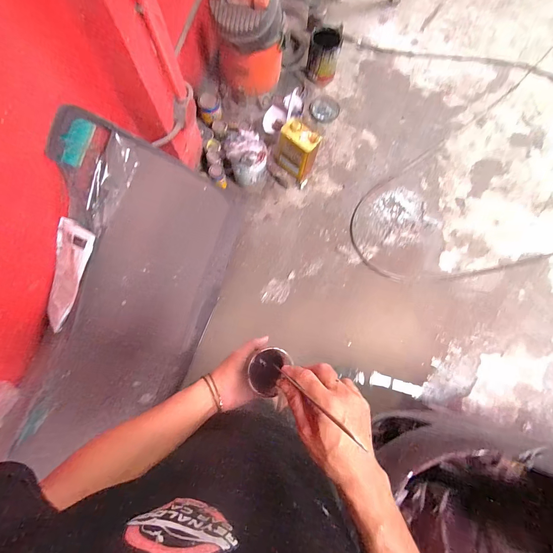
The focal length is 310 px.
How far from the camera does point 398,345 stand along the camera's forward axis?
139.1 cm

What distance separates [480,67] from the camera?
1.520m

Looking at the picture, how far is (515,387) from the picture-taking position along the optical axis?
4.265 feet

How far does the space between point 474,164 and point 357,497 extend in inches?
64.21

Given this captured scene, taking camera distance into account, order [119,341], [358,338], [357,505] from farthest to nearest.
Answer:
[358,338] → [119,341] → [357,505]

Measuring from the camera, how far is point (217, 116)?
1.429 meters

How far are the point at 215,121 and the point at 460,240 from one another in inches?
50.23

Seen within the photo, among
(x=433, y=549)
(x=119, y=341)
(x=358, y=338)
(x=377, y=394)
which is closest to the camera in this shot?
(x=433, y=549)

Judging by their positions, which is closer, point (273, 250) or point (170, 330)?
point (170, 330)

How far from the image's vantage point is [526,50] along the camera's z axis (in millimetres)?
1487

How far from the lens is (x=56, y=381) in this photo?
0.796 m

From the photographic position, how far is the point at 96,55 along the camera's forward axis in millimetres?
756

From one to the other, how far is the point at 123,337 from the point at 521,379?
162.2cm

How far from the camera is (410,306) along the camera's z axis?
4.635ft

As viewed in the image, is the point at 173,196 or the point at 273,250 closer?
the point at 173,196

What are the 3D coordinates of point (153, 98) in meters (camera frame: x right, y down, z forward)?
(-0.370, -0.536, 0.928)

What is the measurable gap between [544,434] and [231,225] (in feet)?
5.109

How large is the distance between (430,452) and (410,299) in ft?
2.659

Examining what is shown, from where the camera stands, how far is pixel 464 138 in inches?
59.05

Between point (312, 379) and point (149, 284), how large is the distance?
3.113 ft

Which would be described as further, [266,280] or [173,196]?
[266,280]

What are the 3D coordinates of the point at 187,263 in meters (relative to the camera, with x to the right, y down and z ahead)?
(-0.369, -0.053, 1.268)

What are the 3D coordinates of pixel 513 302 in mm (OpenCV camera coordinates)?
(1053, 117, 1363)
